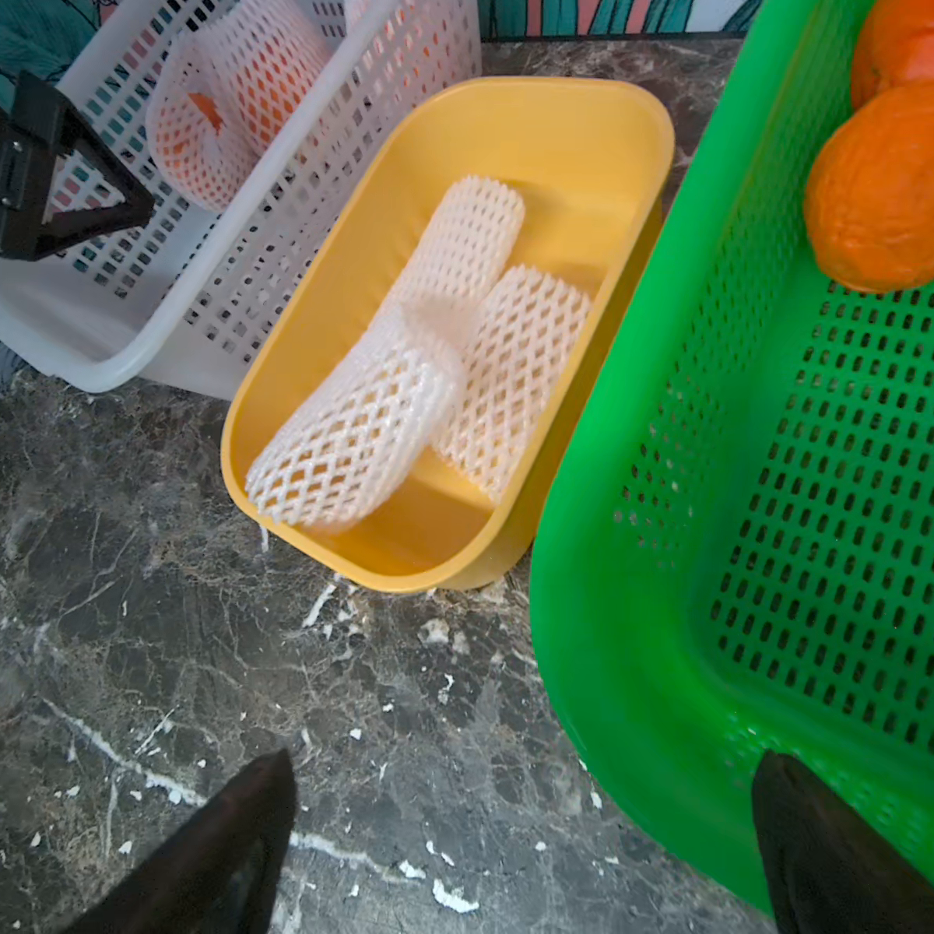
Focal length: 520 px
If a hook dragged the green basket at pixel (907, 539) horizontally until it lined up with the picture's centre, would it move right or left?
Answer: left
Which border of the image, left or right, is farther from the green basket at pixel (907, 539)?
Answer: left
